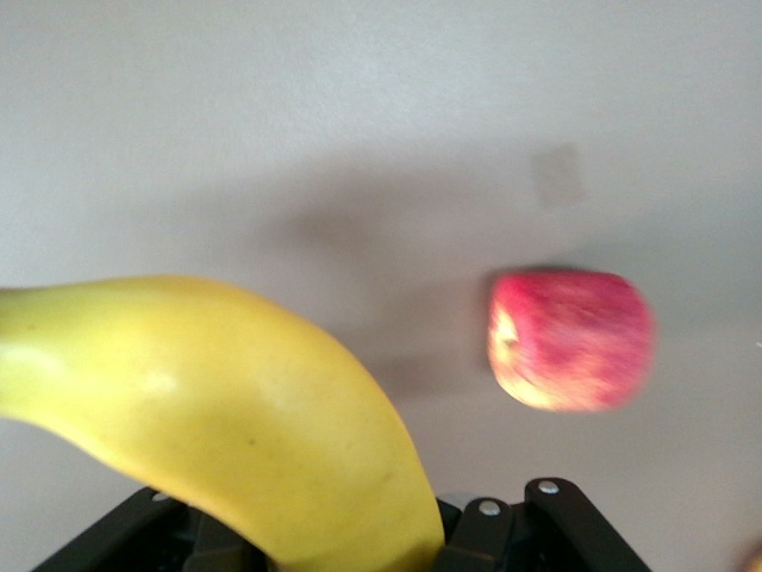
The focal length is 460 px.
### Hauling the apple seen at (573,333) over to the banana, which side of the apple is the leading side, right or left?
left

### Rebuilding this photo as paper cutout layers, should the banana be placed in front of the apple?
yes

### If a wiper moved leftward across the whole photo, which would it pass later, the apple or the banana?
the banana

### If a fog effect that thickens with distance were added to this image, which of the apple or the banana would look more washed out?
the apple

